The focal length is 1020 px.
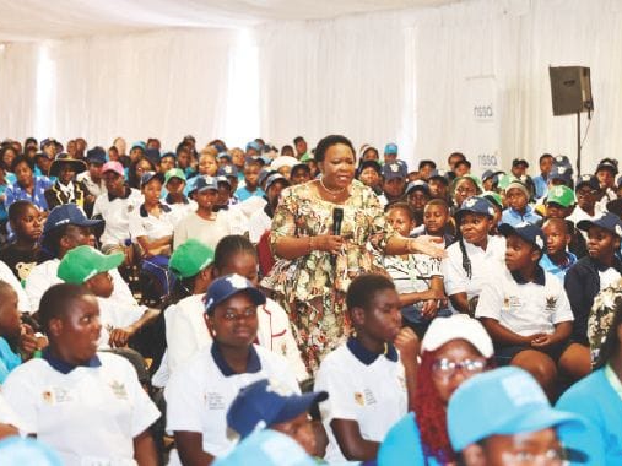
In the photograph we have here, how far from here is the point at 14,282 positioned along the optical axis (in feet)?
15.6

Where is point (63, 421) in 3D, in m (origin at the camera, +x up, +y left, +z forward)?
(-0.59, 0.78, 3.18)

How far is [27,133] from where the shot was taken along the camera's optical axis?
23.2 meters

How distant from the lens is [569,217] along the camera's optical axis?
8504mm

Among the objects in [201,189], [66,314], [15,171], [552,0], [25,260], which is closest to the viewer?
[66,314]

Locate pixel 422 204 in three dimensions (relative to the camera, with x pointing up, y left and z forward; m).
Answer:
(0.23, -0.90, 8.24)

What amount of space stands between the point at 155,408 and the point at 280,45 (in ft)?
47.8

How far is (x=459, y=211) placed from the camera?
19.5 ft

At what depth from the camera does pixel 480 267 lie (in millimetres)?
5764

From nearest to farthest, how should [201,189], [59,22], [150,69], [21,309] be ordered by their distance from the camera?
[21,309] < [201,189] < [59,22] < [150,69]

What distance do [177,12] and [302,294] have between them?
11.0 metres

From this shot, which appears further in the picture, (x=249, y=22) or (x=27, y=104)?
(x=27, y=104)

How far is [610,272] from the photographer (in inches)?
213

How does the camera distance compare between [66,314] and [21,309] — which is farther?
[21,309]

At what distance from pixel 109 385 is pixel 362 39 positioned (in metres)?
13.3

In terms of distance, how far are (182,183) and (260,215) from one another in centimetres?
110

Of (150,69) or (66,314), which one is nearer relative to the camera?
(66,314)

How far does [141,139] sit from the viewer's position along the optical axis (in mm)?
20693

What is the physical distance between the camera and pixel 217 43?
735 inches

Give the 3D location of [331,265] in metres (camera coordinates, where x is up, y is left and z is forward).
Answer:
(-0.15, -0.09, 4.60)

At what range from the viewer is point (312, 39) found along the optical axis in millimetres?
16873

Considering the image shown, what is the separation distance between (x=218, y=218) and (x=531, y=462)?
220 inches

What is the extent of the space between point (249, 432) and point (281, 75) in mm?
15584
